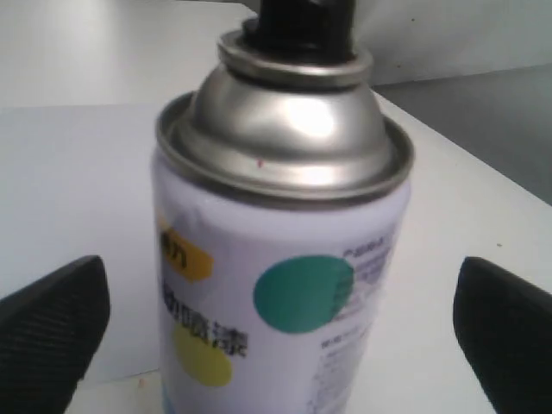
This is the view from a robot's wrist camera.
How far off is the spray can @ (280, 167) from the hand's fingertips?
57 mm, roughly.
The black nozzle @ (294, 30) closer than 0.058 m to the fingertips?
No.
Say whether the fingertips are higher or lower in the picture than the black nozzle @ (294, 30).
The fingertips are lower in the picture.
